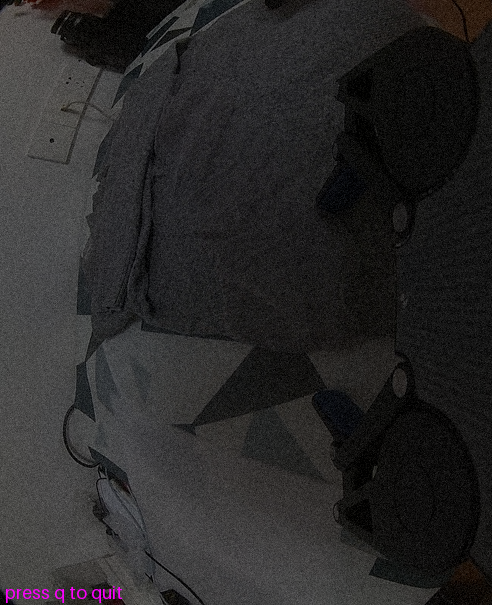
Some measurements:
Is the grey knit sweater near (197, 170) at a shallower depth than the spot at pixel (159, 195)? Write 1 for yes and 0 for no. 1
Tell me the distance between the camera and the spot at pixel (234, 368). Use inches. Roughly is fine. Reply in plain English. I'd estimate 8 inches.
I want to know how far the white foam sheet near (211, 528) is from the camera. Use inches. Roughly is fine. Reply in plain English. The depth is 8 inches.
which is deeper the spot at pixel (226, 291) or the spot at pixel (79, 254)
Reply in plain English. The spot at pixel (79, 254) is the farther one.
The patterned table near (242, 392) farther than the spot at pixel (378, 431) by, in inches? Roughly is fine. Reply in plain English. Depth difference is 5 inches.
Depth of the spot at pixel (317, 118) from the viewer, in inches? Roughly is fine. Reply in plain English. Somewhere near 6 inches.
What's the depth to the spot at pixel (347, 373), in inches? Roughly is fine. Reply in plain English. 6 inches.
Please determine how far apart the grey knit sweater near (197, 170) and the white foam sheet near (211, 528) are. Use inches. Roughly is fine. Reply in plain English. It comes to 13 inches.
